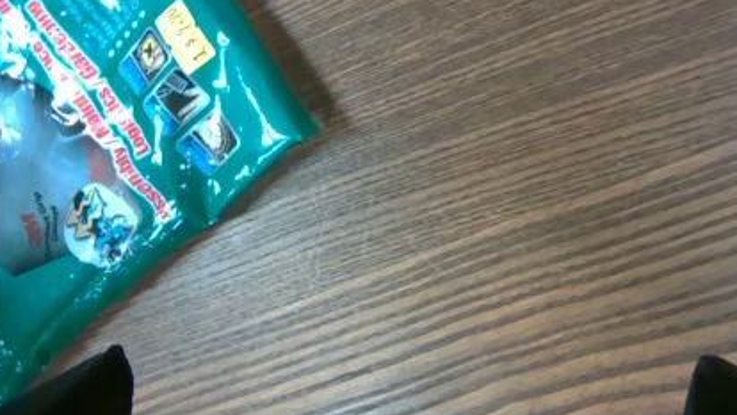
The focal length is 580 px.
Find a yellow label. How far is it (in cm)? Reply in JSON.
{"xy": [184, 36], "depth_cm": 18.1}
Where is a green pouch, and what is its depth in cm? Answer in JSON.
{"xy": [88, 104], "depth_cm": 19.6}
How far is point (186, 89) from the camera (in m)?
0.184
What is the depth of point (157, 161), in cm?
18.9
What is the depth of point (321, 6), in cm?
19.0
